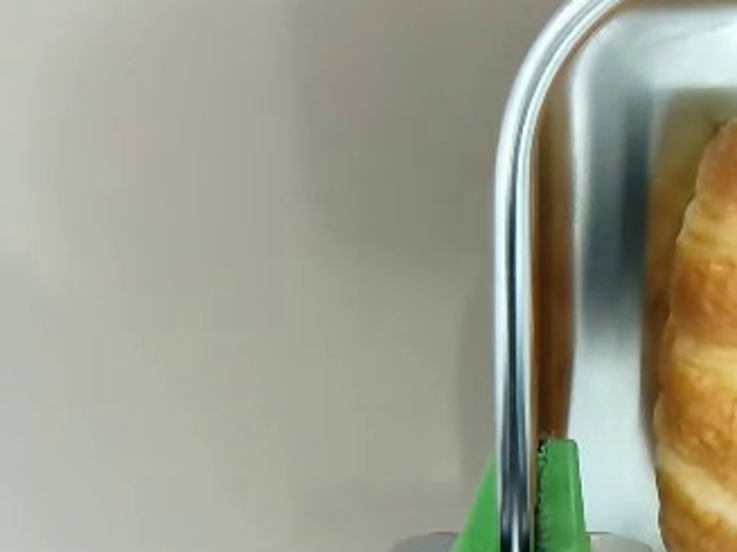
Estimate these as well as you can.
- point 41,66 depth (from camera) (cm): 18.1
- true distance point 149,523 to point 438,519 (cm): 9.2
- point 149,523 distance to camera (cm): 24.5
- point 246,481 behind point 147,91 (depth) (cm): 4.9
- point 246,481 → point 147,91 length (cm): 11.2
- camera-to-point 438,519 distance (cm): 22.4
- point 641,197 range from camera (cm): 16.3
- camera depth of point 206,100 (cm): 17.9
